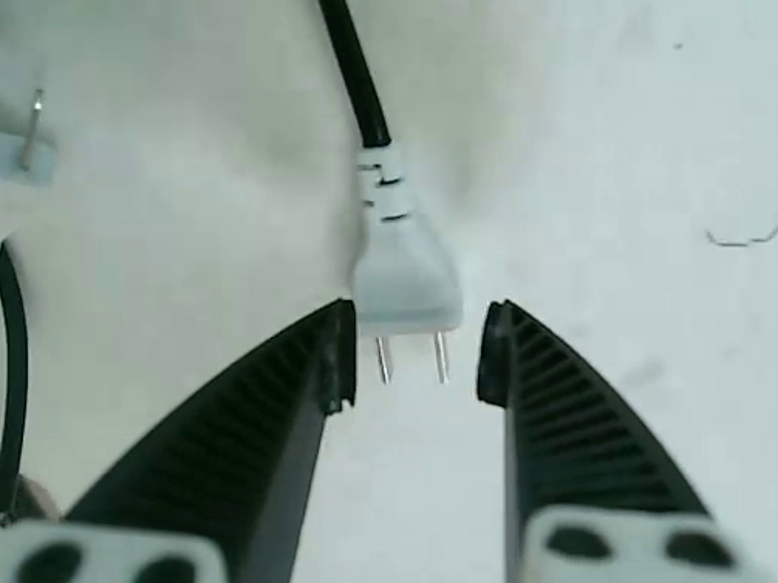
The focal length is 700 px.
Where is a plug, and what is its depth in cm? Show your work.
Pixel: (406, 280)
Edge pixels: (358, 263), (453, 263)
Size in pixels = 453 − 358 = 95 px
Actual size ≈ 1.9 cm
Depth = focal length × actual size ÷ size in pixels = 700 × 1.9 ÷ 95 = 14.0 cm
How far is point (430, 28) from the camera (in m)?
0.117
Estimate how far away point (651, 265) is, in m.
0.135
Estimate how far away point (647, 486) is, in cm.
8.6
